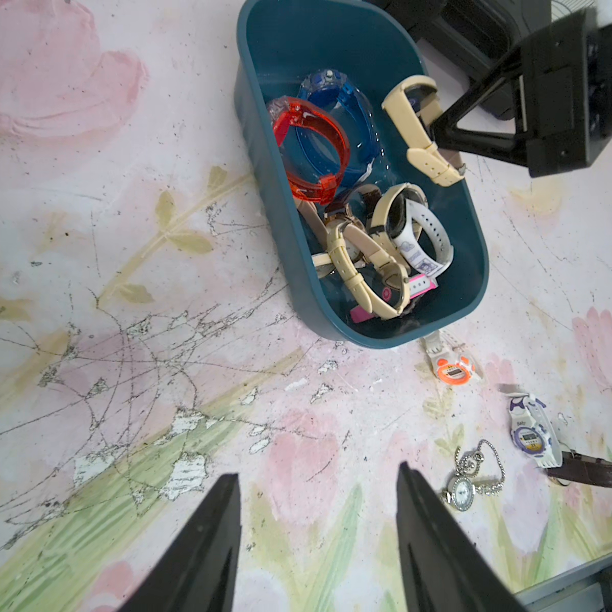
Q1. If the blue watch at (328, 90) tows the beige-strapped watch at (440, 162) behind it, which way is the pair heading in the image, right or left?
A1. left

Q2. If this photo were rotated 90 degrees clockwise, would the translucent red watch at (291, 111) end up below or above the beige-strapped watch at (440, 162)?
A2. above

